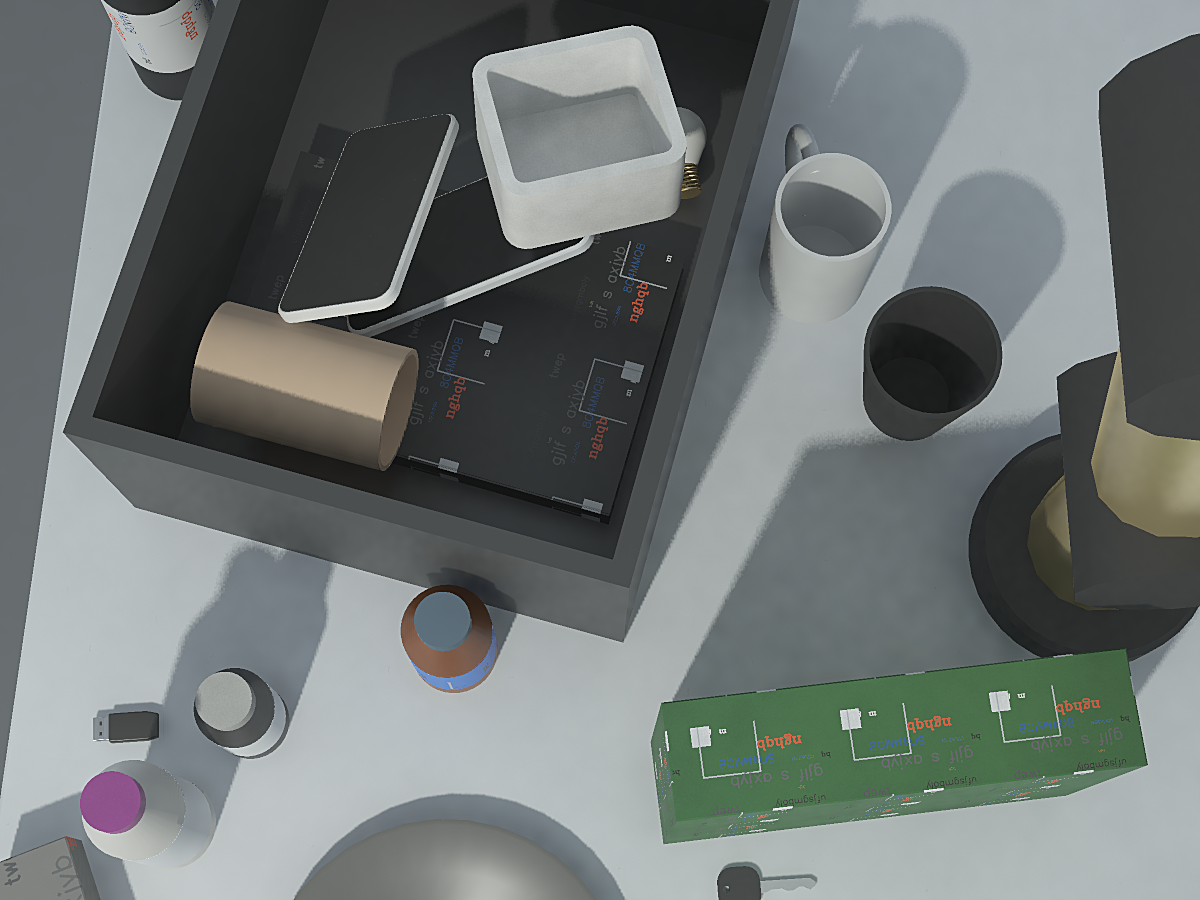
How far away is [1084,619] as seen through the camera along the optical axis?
114.0cm

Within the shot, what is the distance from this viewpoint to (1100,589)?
3.230ft

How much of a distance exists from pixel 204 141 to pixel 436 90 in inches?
8.17

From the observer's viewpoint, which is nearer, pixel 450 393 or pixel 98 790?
pixel 98 790

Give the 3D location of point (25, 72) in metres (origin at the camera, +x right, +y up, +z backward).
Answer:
(-0.570, 0.375, -1.990)

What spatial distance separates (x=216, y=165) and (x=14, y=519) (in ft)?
2.79

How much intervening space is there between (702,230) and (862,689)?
0.36 m

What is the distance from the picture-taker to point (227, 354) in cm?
107.6

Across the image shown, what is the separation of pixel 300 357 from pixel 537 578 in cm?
17.5

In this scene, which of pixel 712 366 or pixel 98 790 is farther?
pixel 712 366

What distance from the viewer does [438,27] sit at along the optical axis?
4.151 feet

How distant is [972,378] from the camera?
1.16m

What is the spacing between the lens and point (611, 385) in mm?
1181

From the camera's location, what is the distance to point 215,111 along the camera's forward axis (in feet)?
3.59

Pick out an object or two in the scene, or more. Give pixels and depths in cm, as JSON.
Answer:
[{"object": "cup", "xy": [928, 361], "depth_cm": 120.8}, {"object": "bin", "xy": [576, 130], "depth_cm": 114.2}]

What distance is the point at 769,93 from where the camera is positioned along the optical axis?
3.661ft

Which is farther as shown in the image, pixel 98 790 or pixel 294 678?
pixel 294 678

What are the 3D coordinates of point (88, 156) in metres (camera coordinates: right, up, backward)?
(-0.502, 0.288, -1.968)
